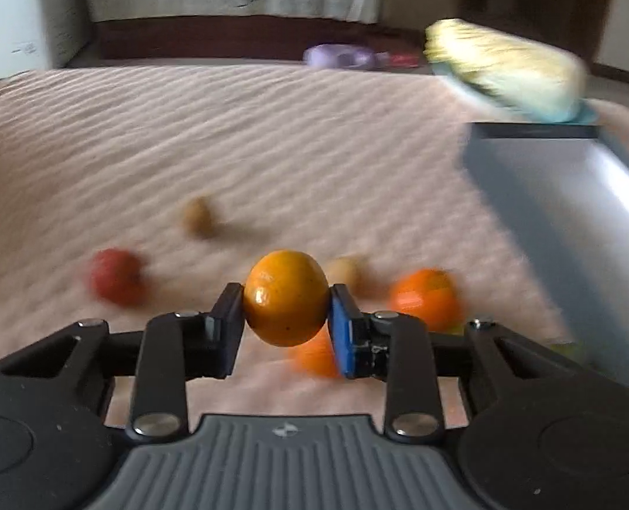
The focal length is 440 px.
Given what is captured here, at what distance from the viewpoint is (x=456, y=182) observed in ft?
1.14

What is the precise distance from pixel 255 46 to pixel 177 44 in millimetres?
327

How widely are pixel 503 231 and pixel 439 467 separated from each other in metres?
0.28

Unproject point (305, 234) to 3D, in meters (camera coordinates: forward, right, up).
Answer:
(0.291, -0.006, 0.013)

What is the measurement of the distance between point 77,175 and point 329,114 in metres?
0.24

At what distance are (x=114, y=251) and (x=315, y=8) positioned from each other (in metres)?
1.61

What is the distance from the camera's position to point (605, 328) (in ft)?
0.67

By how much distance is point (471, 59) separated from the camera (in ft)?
1.48

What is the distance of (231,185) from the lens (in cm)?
32.0

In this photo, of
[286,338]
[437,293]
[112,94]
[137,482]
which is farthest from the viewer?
[112,94]

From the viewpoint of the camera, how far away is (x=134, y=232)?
0.28 meters

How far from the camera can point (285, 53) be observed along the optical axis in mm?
1635

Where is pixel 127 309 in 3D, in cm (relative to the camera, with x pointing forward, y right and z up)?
(23.2, -10.5, -3.3)

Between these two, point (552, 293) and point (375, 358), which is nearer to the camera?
point (375, 358)

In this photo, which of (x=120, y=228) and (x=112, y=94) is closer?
(x=120, y=228)

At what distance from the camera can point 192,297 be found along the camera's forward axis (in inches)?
9.64

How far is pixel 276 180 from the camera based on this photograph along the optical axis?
330 millimetres
